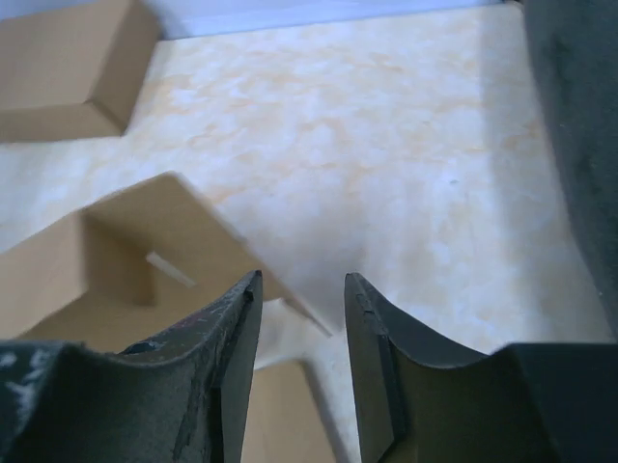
Which one is closer up, the point at 502,184 or the point at 234,250?
=> The point at 234,250.
